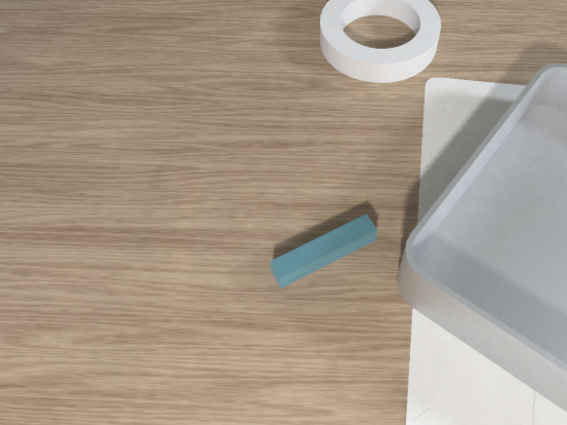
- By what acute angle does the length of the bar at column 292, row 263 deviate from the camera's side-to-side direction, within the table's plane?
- 27°.
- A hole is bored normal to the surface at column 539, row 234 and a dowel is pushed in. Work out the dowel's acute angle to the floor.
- 90°.
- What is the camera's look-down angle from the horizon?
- 58°.
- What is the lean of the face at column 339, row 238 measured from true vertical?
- 90°.
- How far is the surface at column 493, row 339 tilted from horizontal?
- 90°.
